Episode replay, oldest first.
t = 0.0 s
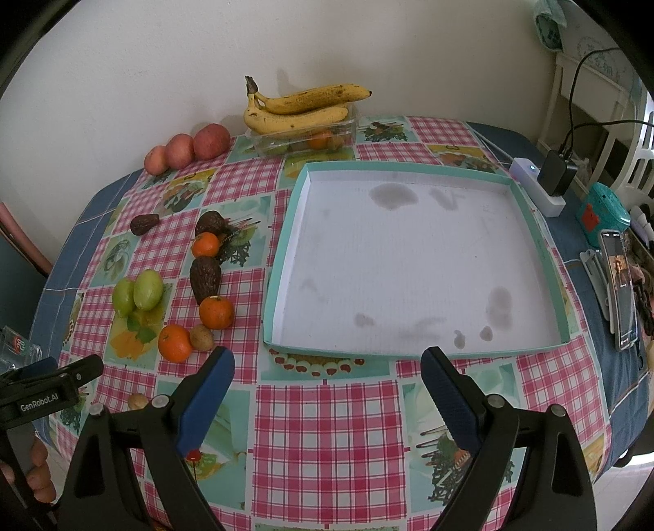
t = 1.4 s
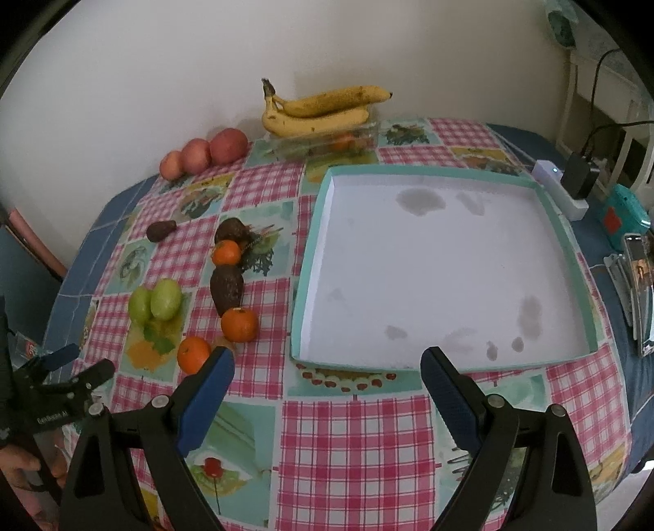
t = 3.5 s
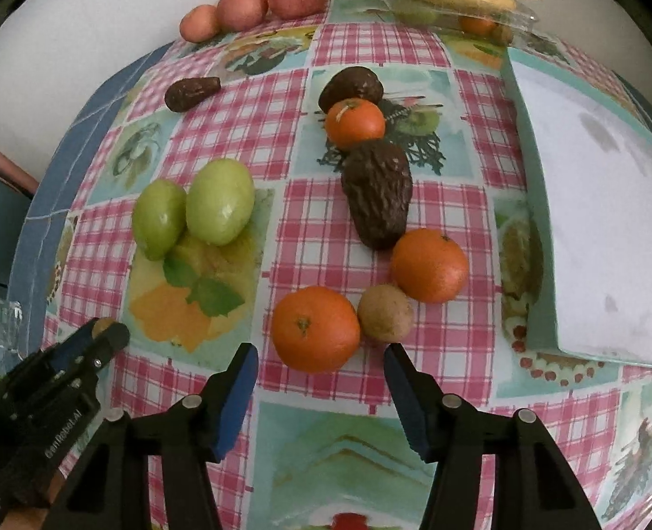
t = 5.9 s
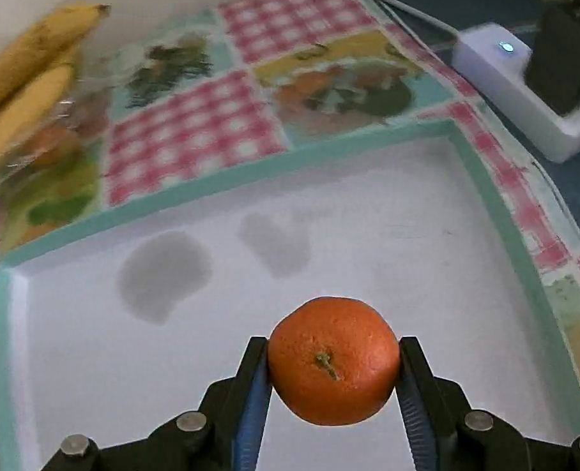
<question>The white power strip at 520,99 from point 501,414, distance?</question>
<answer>19.2 cm</answer>
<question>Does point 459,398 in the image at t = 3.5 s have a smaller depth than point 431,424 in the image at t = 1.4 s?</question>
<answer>Yes</answer>
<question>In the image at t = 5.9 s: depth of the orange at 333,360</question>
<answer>9.8 cm</answer>
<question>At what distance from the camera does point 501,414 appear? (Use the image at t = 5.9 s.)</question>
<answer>14.9 cm</answer>
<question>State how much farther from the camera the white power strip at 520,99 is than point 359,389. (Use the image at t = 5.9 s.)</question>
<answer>11.6 cm</answer>
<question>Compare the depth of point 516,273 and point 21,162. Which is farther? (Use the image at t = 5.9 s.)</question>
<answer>Point 21,162</answer>
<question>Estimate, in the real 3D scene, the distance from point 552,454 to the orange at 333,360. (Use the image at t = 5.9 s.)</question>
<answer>6.0 cm</answer>
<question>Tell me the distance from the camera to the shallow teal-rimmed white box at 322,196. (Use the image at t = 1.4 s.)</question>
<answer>27.6 cm</answer>
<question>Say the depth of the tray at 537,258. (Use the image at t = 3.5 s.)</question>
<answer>11.1 cm</answer>
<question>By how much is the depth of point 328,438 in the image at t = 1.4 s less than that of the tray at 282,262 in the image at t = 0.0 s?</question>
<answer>6.8 cm</answer>
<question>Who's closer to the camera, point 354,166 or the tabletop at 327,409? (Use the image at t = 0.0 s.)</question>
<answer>The tabletop at 327,409</answer>
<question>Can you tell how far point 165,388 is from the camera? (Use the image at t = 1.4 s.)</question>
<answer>21.5 cm</answer>
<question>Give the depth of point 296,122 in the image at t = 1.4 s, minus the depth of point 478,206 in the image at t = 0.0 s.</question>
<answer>5.4 cm</answer>
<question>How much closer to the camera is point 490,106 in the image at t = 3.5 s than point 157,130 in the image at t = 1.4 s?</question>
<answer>27.8 cm</answer>
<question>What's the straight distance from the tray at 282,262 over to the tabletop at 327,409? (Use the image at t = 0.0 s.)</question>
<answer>14.1 cm</answer>
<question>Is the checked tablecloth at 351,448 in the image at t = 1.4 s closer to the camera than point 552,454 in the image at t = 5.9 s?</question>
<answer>No</answer>
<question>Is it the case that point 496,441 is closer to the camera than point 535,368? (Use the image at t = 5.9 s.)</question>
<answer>Yes</answer>
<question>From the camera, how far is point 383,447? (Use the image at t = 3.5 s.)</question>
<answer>11.0 cm</answer>
